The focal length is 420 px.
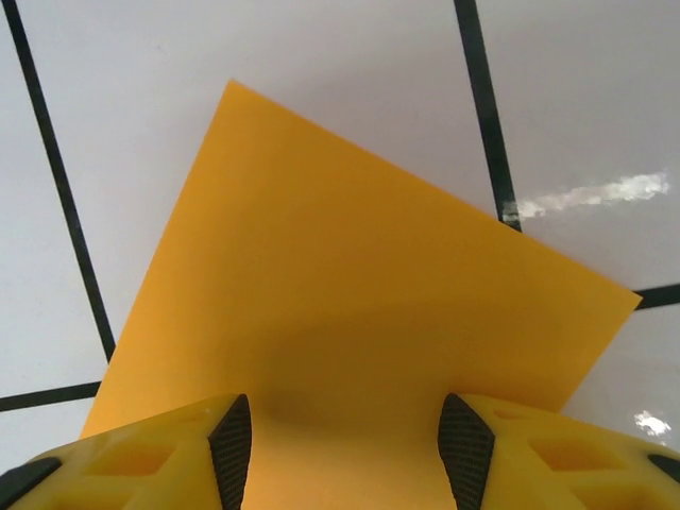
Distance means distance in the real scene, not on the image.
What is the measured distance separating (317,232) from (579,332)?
0.188 feet

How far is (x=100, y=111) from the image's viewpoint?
9.8 cm

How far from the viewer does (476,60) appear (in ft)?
0.264

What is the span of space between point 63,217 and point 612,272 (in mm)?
125

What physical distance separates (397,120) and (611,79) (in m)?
0.040

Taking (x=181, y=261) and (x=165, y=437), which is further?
(x=181, y=261)

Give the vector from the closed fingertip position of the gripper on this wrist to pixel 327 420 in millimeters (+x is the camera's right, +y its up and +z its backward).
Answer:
(-5, -3, -4)

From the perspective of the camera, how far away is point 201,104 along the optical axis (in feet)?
0.304

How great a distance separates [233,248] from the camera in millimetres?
96

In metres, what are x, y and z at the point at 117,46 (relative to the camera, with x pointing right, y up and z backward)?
(-0.051, 0.049, -0.095)

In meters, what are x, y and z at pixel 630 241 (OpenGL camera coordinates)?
(0.056, 0.003, -0.080)

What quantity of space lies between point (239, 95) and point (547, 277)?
75mm

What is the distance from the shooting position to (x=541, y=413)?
77mm

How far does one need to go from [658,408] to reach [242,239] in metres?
0.093

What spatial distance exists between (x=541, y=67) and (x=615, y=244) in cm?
3.7

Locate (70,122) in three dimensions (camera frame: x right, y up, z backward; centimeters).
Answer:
(-6.5, 3.3, -10.0)

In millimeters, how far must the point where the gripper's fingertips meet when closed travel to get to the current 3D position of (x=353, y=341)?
16

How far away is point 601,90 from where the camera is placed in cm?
7.7

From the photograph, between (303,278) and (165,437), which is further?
(303,278)

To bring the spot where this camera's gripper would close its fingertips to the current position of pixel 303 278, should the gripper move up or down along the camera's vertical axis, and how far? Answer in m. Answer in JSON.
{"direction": "up", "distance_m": 0.030}

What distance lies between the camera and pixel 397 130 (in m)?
0.085

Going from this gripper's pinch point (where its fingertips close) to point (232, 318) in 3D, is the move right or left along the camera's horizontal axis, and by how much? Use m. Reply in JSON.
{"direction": "left", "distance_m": 0.027}

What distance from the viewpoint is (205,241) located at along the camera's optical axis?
0.097 meters

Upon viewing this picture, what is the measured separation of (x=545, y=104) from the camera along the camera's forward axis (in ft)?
0.260
